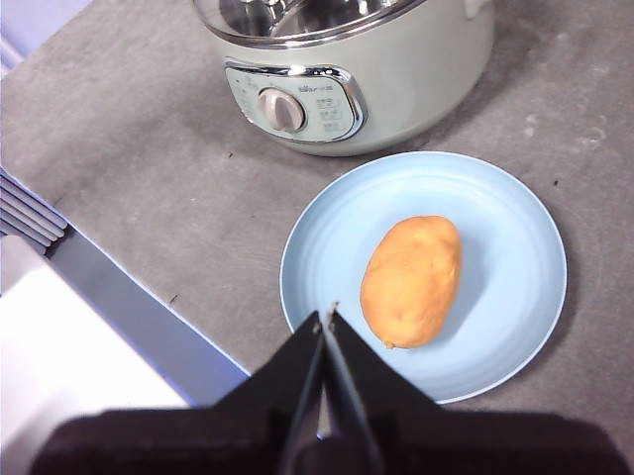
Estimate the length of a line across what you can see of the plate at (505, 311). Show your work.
Actual size ≈ 19.8 cm
Opposite edges: (308, 205), (553, 327)
Size in the image = √((553 − 308)² + (327 − 205)²) = 274 px
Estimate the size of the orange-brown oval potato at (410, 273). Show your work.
Actual size ≈ 8.8 cm
Opposite edges: (404, 348), (415, 217)
Size in the image = √((415 − 404)² + (348 − 217)²) = 131 px
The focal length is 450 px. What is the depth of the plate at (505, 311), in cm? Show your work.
Depth = focal length × actual size ÷ size in the image = 450 × 19.8 ÷ 274 = 32.5 cm
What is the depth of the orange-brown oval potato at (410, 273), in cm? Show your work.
Depth = focal length × actual size ÷ size in the image = 450 × 8.8 ÷ 131 = 30.2 cm
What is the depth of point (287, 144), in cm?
41.3
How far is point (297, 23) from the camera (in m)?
0.447
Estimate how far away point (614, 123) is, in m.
0.361
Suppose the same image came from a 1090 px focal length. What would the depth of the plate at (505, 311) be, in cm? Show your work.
Depth = focal length × actual size ÷ size in the image = 1090 × 19.8 ÷ 274 = 78.8 cm
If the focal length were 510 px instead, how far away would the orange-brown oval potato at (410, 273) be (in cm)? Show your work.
Depth = focal length × actual size ÷ size in the image = 510 × 8.8 ÷ 131 = 34.3 cm
